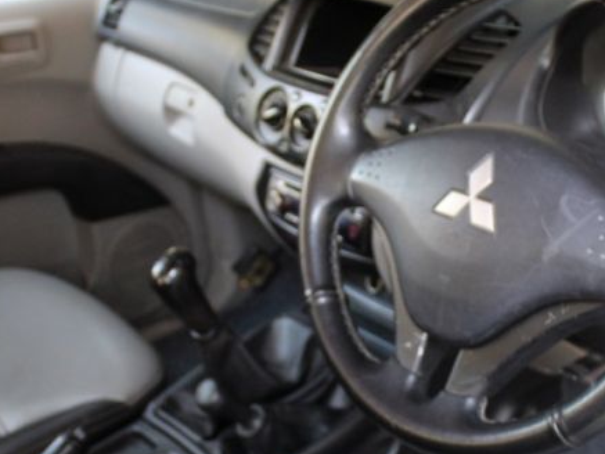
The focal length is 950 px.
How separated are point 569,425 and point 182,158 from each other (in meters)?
1.15

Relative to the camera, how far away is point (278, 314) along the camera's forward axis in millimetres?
1780

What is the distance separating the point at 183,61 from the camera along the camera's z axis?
168cm

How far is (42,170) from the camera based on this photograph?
1.88 meters

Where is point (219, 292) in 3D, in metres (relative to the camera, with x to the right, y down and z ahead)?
(-0.19, 0.15, 2.20)

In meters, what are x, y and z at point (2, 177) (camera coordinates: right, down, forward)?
(-0.56, -0.09, 1.82)

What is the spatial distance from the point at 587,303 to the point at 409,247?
0.19 meters

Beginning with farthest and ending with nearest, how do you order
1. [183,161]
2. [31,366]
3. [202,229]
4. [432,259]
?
[202,229]
[183,161]
[31,366]
[432,259]

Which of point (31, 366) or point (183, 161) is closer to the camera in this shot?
point (31, 366)

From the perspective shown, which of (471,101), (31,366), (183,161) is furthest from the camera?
(183,161)

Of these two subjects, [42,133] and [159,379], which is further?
[42,133]

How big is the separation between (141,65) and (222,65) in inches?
11.3

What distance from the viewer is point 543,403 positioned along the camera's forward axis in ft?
4.99

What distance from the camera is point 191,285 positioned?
1.36m

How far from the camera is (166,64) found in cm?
174

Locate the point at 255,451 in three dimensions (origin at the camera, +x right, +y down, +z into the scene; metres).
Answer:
(-0.07, 0.36, 1.51)

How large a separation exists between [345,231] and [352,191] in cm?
24

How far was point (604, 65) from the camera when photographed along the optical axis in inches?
42.7

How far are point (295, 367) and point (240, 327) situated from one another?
466mm

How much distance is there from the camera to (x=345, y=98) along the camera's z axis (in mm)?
1019

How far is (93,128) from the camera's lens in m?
2.04

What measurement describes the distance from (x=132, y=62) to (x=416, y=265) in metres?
1.05

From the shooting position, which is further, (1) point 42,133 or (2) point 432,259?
(1) point 42,133
